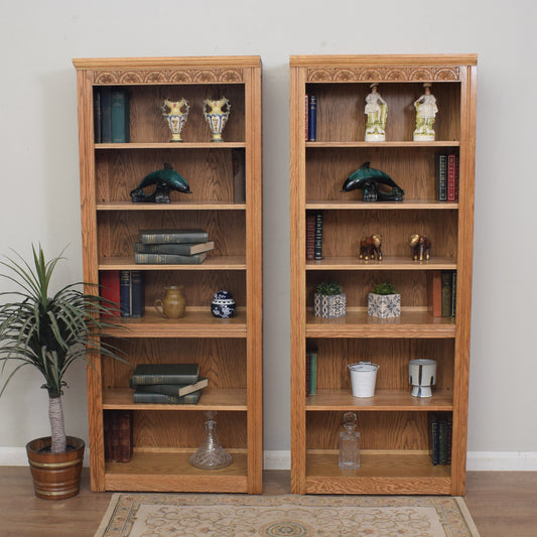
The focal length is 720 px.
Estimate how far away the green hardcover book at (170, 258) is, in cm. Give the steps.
Opposite edges: (134, 258), (205, 258)
Physical span ~ 32.8 cm
Span in pixels = 205 - 134 = 71 px
Depth = focal length * physical span / span in pixels = 720 * 32.8 / 71 = 332.6 cm
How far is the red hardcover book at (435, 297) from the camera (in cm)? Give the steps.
Opposite edges: (434, 271), (434, 317)
Physical span ~ 22.3 cm
Span in pixels = 317 - 271 = 46 px
Depth = focal length * physical span / span in pixels = 720 * 22.3 / 46 = 349.0 cm
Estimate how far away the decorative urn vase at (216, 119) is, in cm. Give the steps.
Opposite edges: (216, 99), (216, 141)
Physical span ~ 19.5 cm
Span in pixels = 141 - 99 = 42 px
Depth = focal length * physical span / span in pixels = 720 * 19.5 / 42 = 334.3 cm
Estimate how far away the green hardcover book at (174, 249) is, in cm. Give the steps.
Opposite edges: (134, 249), (213, 248)
Physical span ~ 37.0 cm
Span in pixels = sqrt((213 - 134)**2 + (249 - 248)**2) = 79 px
Depth = focal length * physical span / span in pixels = 720 * 37.0 / 79 = 337.2 cm
